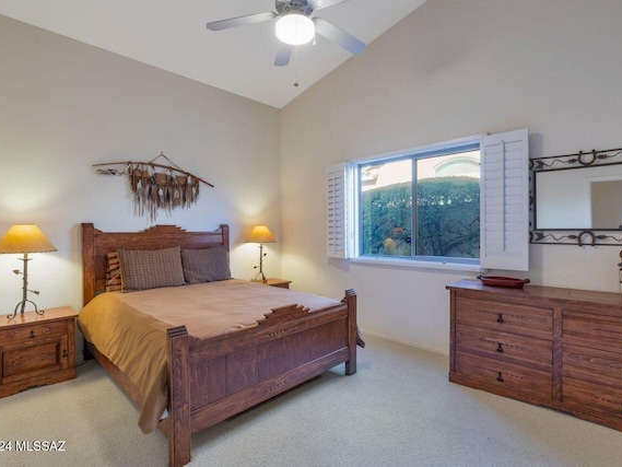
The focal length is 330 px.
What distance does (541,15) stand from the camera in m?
2.74

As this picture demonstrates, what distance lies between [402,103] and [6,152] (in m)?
3.82

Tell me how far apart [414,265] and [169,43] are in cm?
347

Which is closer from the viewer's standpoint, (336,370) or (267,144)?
(336,370)

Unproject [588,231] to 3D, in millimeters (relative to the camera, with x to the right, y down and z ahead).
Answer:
(2175, -16, 2550)

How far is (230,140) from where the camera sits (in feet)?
15.1

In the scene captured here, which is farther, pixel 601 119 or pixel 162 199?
pixel 162 199

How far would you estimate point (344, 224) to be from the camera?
4.16 metres

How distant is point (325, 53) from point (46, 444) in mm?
4278

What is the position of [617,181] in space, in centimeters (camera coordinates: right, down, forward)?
(230, -39, 244)

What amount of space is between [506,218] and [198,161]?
3.53 metres

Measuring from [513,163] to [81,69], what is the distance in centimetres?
419

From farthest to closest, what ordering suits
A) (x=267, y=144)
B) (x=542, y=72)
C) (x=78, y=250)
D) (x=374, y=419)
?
(x=267, y=144) → (x=78, y=250) → (x=542, y=72) → (x=374, y=419)

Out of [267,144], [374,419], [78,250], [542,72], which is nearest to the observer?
[374,419]

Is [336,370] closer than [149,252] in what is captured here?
Yes

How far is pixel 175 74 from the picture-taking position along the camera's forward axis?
4.07 m

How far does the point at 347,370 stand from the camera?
2965 millimetres

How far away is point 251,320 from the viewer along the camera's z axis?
7.84 feet

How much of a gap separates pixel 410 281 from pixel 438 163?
52.2 inches

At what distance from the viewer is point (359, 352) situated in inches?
138

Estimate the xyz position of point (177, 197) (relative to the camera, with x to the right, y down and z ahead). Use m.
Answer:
(-1.60, -0.43, 4.09)

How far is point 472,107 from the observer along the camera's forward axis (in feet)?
10.3

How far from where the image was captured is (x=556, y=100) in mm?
2679
